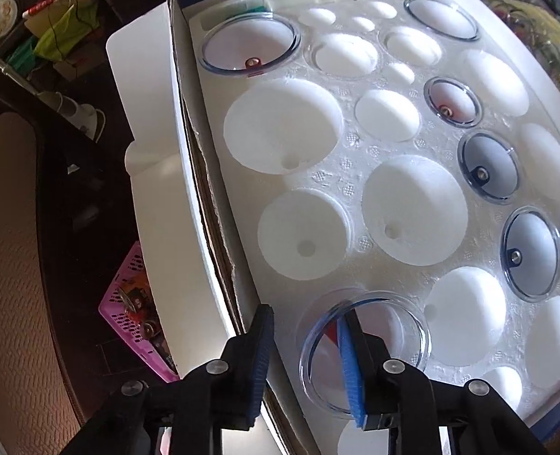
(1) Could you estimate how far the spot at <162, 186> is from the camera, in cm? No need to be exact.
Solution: It's about 42cm away.
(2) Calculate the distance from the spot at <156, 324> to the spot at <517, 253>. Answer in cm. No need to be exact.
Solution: About 64cm apart.
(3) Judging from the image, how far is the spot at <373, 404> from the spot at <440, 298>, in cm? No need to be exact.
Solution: They're about 8cm apart.
